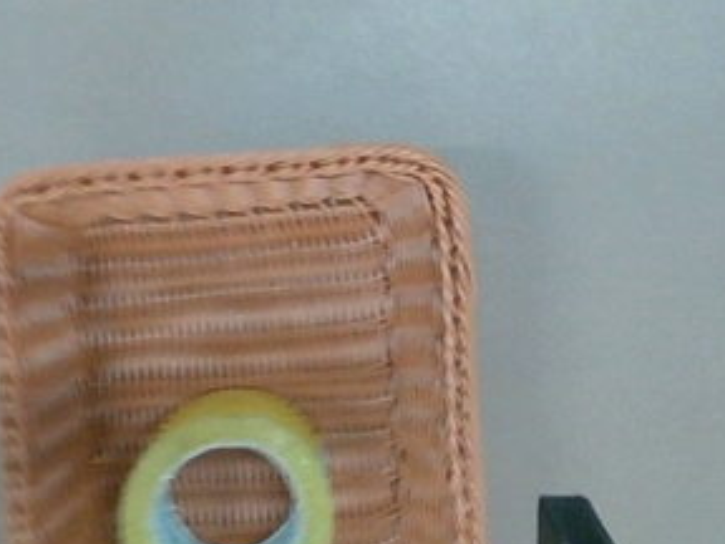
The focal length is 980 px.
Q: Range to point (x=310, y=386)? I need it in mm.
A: I'd estimate 558 millimeters.
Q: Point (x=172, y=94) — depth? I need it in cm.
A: Estimated at 52.6 centimeters.
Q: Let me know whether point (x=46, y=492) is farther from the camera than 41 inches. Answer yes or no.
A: no
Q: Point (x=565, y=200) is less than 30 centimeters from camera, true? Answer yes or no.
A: no
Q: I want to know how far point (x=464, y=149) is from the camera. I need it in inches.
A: Approximately 21.3 inches.
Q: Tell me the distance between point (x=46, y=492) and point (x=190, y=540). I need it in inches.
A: Around 3.4 inches.
